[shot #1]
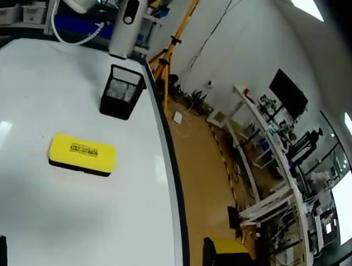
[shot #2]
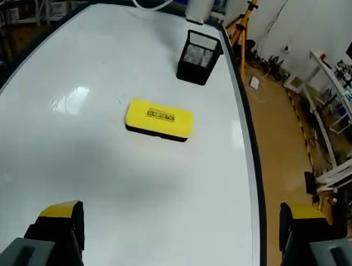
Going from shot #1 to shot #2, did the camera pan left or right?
left
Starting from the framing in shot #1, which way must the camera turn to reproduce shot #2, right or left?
left
